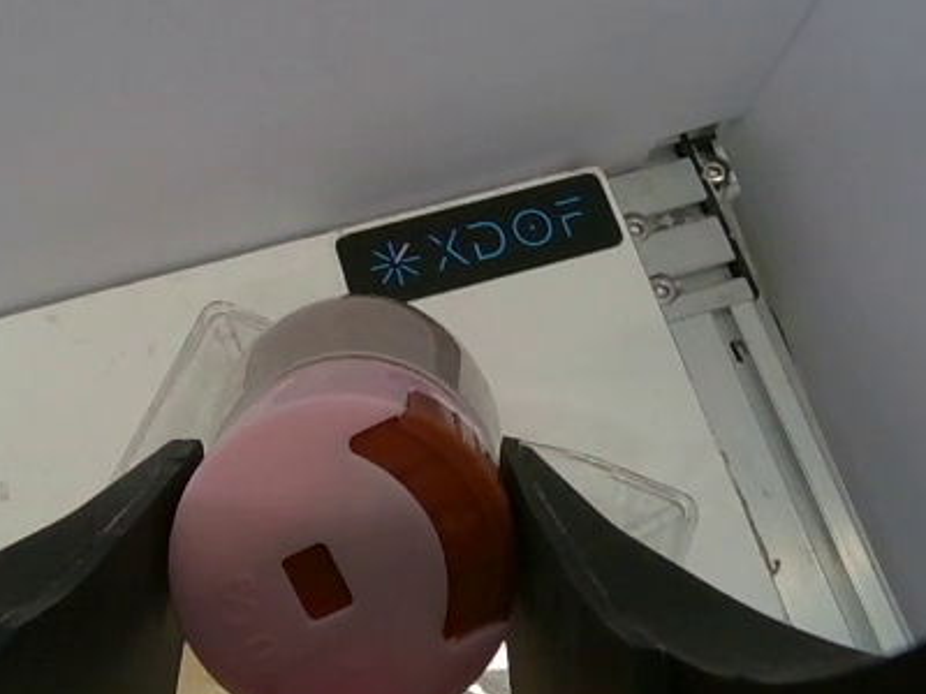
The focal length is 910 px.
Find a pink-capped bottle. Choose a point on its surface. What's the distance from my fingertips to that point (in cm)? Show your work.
Where the fingertips would meet: at (351, 466), depth ~ 14.9 cm
Pink-capped bottle: at (320, 611), depth ~ 11.4 cm
Ahead = object depth - fingertip depth = 11.4 - 14.9 = -3.5 cm
Right of the fingertips ~ -0.2 cm
Down from the fingertips ~ 1.4 cm
Distance = sqrt(ahead**2 + right**2 + down**2) = sqrt((-3.5)**2 + (-0.2)**2 + 1.4**2) = 3.8 cm
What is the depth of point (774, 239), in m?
0.38
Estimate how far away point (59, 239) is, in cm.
31.5
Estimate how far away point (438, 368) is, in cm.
13.3
